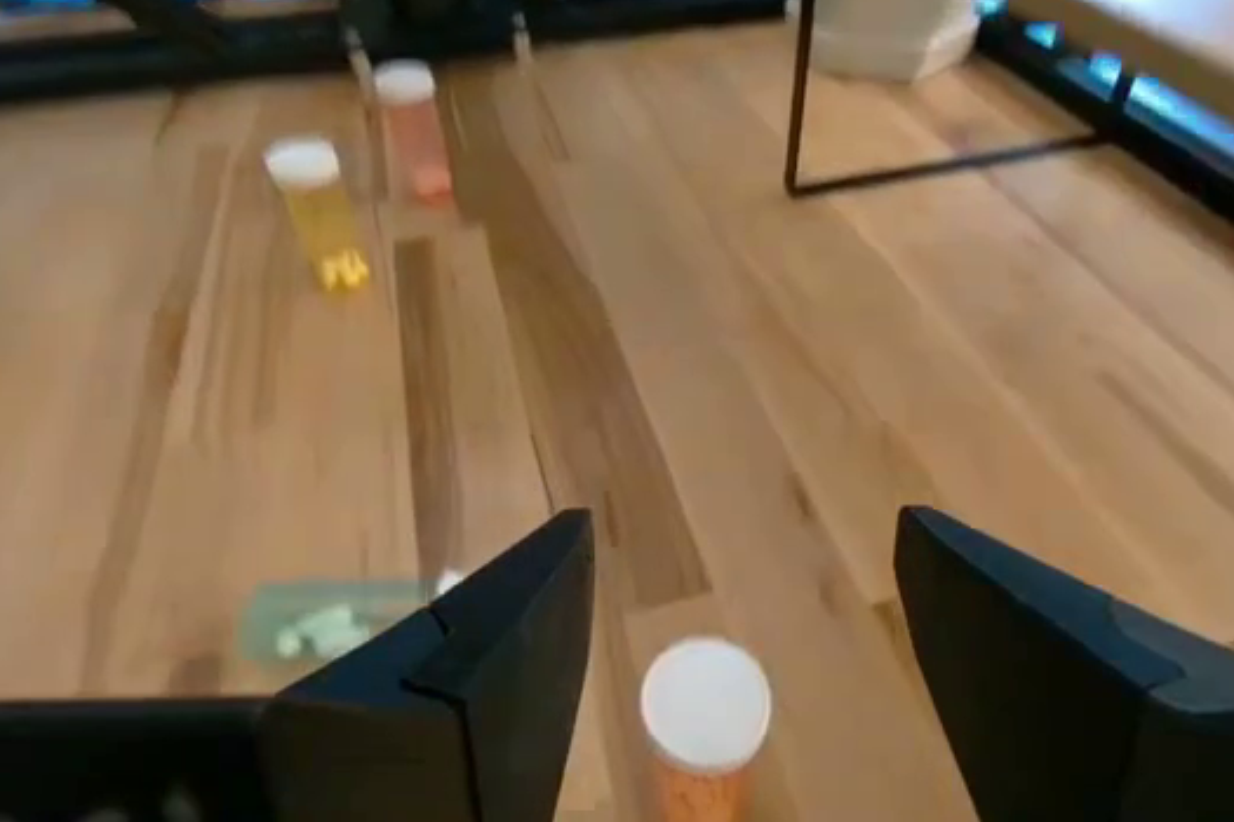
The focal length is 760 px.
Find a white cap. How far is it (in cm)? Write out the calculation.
Pixel: (703, 698)
Edges: (705, 637), (705, 773)
Size in the image = 773 - 637 = 136 px
Actual size ≈ 2.6 cm
Distance from the camera = focal length * actual size / size in the image = 760 * 2.6 / 136 = 14.5 cm
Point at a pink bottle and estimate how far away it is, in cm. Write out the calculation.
Pixel: (400, 78)
Edges: (400, 62), (425, 201)
Size in the image = sqrt((425 - 400)^2 + (201 - 62)^2) = 141 px
Actual size ≈ 6.7 cm
Distance from the camera = focal length * actual size / size in the image = 760 * 6.7 / 141 = 36.1 cm
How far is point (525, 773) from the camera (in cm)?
7.3
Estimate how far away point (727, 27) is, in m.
0.568
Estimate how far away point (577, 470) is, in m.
0.272
